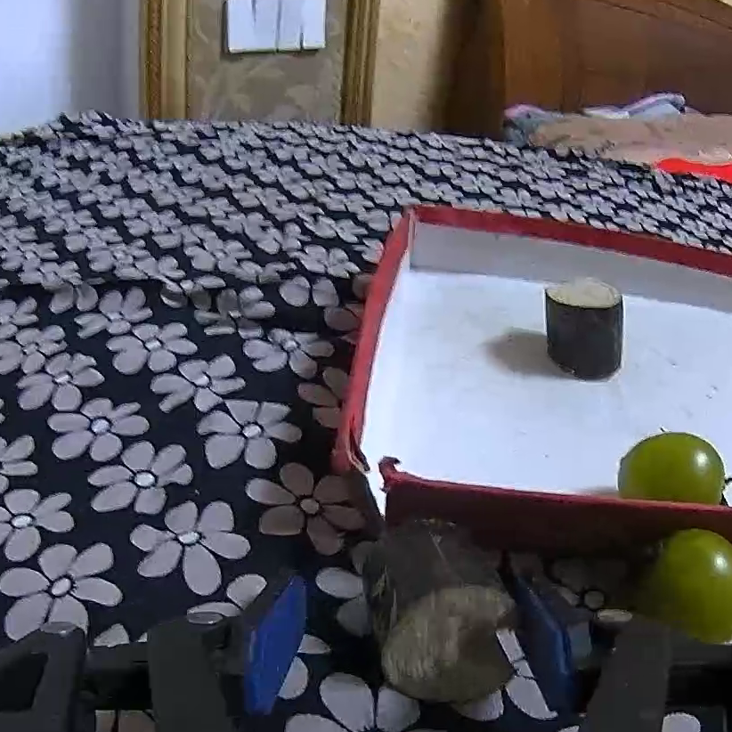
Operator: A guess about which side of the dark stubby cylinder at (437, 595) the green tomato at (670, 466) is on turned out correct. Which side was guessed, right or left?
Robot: right
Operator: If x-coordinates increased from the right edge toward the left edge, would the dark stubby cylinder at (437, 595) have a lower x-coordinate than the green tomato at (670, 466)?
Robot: no
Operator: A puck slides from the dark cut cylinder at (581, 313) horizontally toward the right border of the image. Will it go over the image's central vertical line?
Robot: no
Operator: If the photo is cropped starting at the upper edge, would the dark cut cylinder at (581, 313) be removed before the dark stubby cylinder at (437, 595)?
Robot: yes
